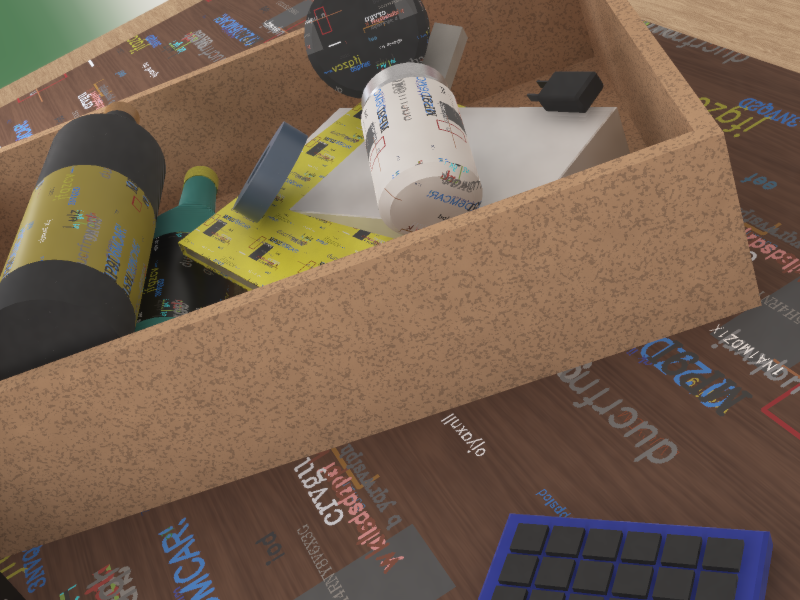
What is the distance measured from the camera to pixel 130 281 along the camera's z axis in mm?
677

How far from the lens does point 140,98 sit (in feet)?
3.069

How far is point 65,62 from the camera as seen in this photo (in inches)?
192.04

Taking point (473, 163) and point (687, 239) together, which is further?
point (473, 163)

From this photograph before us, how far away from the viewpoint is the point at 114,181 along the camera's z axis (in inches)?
28.81

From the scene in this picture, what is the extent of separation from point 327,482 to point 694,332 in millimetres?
235

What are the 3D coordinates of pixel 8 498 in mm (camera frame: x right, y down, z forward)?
(-245, 124, 670)

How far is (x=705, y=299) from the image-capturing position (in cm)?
61.9

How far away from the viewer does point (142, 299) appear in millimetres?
735

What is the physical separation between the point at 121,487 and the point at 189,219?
232 millimetres

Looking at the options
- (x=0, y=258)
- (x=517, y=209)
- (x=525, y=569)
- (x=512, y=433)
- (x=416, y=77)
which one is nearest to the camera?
(x=525, y=569)

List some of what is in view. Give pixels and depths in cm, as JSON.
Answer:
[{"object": "charger", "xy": [568, 91], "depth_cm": 71.0}, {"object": "jar", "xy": [417, 148], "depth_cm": 62.9}]

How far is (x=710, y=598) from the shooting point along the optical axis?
46.7 centimetres

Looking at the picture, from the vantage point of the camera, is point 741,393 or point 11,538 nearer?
point 741,393

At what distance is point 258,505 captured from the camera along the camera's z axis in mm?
648

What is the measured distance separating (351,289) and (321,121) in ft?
1.299

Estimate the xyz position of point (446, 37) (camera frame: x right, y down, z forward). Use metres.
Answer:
(0.034, -0.194, 0.790)

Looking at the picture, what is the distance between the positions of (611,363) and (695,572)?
0.172 metres
